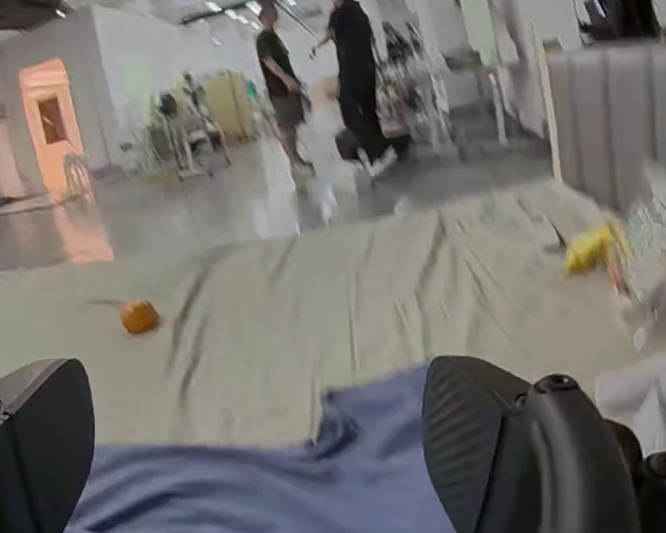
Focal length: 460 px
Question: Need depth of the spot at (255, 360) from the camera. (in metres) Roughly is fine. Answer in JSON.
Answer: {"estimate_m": 0.73}

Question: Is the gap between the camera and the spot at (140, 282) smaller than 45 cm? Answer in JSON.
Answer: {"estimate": false}

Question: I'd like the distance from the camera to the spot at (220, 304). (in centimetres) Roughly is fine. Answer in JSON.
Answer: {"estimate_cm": 93}

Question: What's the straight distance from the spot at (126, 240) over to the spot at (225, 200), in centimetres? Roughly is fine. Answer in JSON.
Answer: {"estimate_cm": 106}

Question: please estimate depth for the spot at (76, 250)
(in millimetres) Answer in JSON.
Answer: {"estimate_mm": 3453}

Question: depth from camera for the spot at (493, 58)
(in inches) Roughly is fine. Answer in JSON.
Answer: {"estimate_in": 137}

